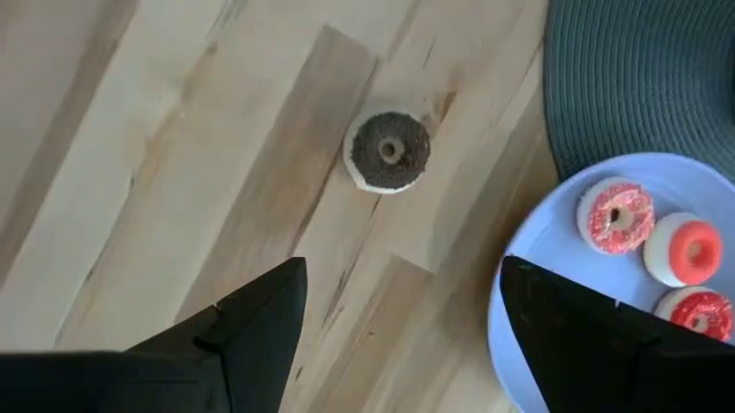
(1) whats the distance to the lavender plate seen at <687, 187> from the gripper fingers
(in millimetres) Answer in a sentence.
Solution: Distance is 246 mm.
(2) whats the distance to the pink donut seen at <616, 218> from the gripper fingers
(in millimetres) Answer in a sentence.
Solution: Distance is 199 mm.
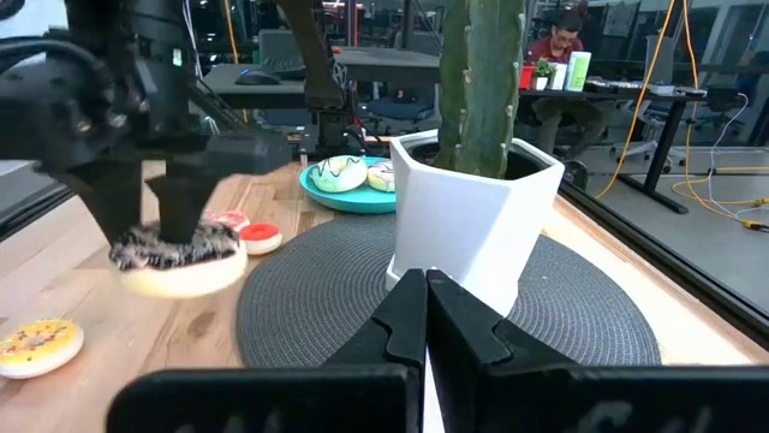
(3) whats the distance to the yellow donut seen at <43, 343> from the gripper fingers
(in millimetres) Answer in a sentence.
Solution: Distance is 316 mm.
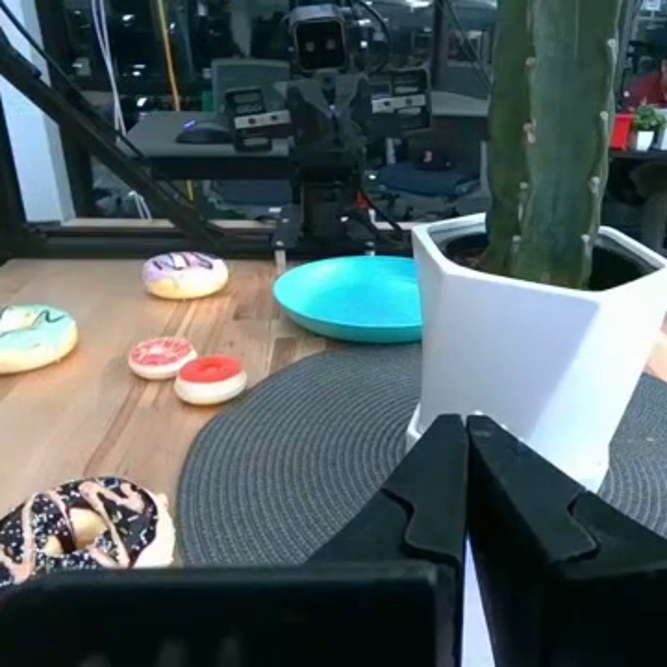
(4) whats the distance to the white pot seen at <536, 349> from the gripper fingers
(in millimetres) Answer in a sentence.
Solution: Distance is 193 mm.
